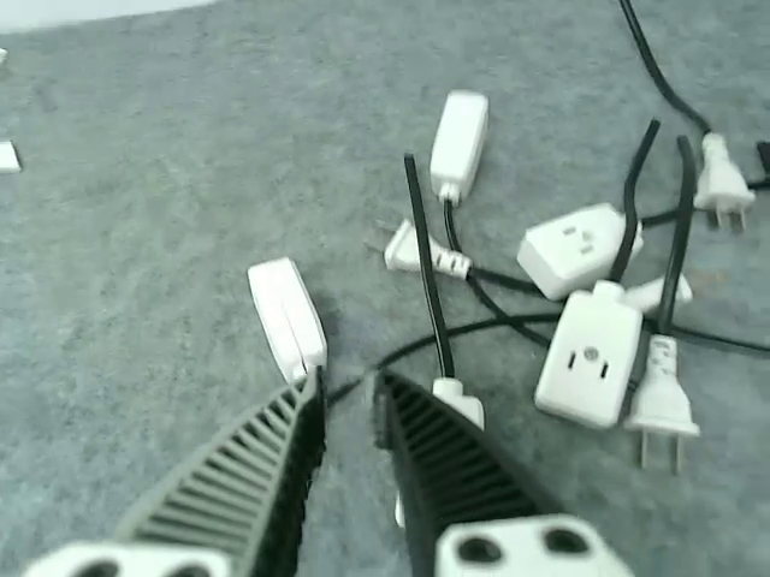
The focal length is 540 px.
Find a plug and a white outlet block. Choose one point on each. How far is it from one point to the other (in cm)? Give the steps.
Plug: pixel (463, 123), depth ~ 27.9 cm
White outlet block: pixel (568, 251), depth ~ 24.0 cm
Offset across the image ~ 8.0 cm
Depth offset = 27.9 - 24.0 = 3.9 cm
Distance = sqrt(offset across the image**2 + depth offset**2) = sqrt(8.0**2 + 3.9**2) = 8.9 cm
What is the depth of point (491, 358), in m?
0.240
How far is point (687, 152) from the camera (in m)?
0.290
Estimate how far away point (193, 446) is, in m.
0.230
